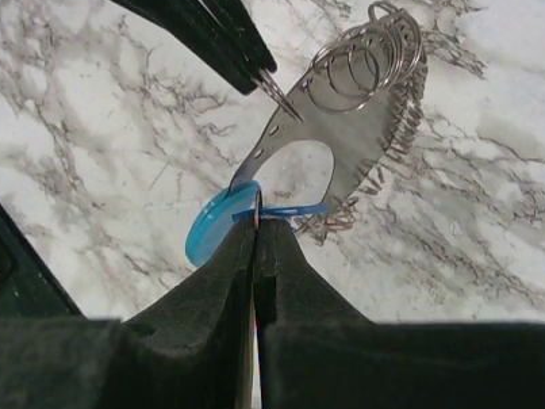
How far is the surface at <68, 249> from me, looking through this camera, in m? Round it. Approximately 0.50 m.
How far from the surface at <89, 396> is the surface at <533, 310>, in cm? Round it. Approximately 40 cm.
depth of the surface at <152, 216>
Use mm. Approximately 477 mm.
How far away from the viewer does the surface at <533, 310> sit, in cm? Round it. Approximately 37 cm.
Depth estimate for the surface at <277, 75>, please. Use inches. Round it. Approximately 18 in.
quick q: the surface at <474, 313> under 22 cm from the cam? No.
